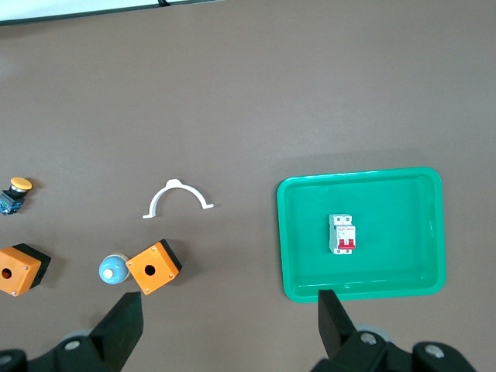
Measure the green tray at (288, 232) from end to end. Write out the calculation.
Real span ≈ 33.8 cm
Edges: (280, 240), (444, 229)
Apparent span = √((444 - 280)² + (240 - 229)²) = 164 px
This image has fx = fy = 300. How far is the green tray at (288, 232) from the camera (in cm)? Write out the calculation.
Depth = focal length × real span / apparent span = 300 × 33.8 / 164 = 61.8 cm
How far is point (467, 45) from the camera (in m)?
0.61
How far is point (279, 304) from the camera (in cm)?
65.2
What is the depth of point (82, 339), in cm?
10.9
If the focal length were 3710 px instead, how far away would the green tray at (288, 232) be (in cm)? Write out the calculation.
Depth = focal length × real span / apparent span = 3710 × 33.8 / 164 = 764.6 cm
